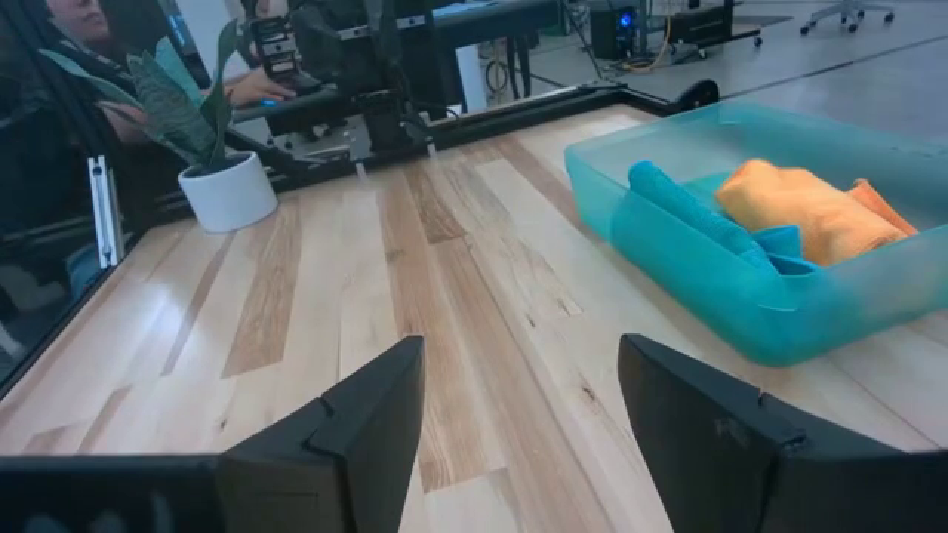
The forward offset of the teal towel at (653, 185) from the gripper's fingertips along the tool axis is 233mm.
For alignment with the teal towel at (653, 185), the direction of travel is right.
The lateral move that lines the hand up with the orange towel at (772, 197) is 204mm right.
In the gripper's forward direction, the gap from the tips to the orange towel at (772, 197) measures 246mm.
